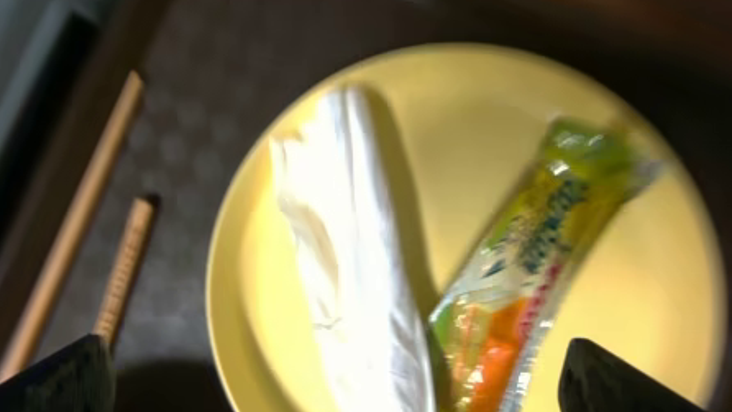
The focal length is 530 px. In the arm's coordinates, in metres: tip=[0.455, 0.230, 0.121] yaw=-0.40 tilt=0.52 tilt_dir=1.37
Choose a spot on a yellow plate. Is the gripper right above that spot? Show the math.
Yellow plate: at (475, 96)
Spot straight below the gripper: (362, 306)
Gap right in the image ≈ 0.043 m
Gap up in the image ≈ 0.080 m
Image right, in the arm's axes = (cos(yaw), sin(yaw)) = (cos(-0.40), sin(-0.40)) = (0.921, -0.389)
Image up, in the arm's axes = (-sin(yaw), cos(yaw)) = (0.389, 0.921)
Move = gap right · image right + gap up · image up = 0.043 · (0.921, -0.389) + 0.080 · (0.389, 0.921) = (0.071, 0.057) m
New position = tip + move = (0.455, 0.230) + (0.071, 0.057) = (0.526, 0.287) m
Distance to move = √(0.071² + 0.057²) = 0.091 m
Lined up (within 0.02 m)? 0.091 ≥ 0.02, so no
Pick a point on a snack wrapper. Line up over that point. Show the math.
Snack wrapper: at (588, 173)
Spot straight below the gripper: (362, 306)
Gap right in the image ≈ 0.083 m
Gap up in the image ≈ 0.049 m
Image right, in the arm's axes = (cos(yaw), sin(yaw)) = (cos(-0.40), sin(-0.40)) = (0.921, -0.389)
Image up, in the arm's axes = (-sin(yaw), cos(yaw)) = (0.389, 0.921)
Move = gap right · image right + gap up · image up = 0.083 · (0.921, -0.389) + 0.049 · (0.389, 0.921) = (0.096, 0.013) m
New position = tip + move = (0.455, 0.230) + (0.096, 0.013) = (0.551, 0.243) m
Distance to move = √(0.096² + 0.013²) = 0.097 m
Lined up already (within 0.02 m)? 0.097 ≥ 0.02, so no
